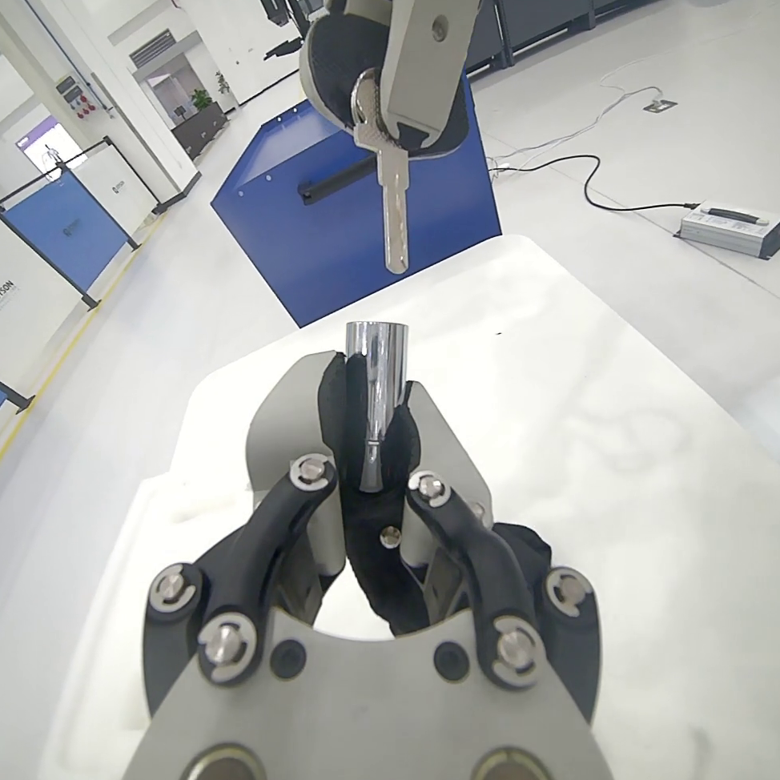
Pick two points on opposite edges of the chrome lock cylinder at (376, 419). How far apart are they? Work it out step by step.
Actual span ≈ 5.0 cm
Opposite edges: (376, 322), (376, 492)
Apparent span = 492 - 322 = 170 px
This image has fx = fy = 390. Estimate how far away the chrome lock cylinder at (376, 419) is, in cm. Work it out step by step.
Distance = focal length · actual span / apparent span = 390 · 5.0 / 170 = 11.5 cm
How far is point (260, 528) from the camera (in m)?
0.076
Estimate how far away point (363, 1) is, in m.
0.112
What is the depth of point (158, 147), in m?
5.079
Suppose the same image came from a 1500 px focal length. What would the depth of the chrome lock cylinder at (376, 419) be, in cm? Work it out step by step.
Distance = focal length · actual span / apparent span = 1500 · 5.0 / 170 = 44.1 cm
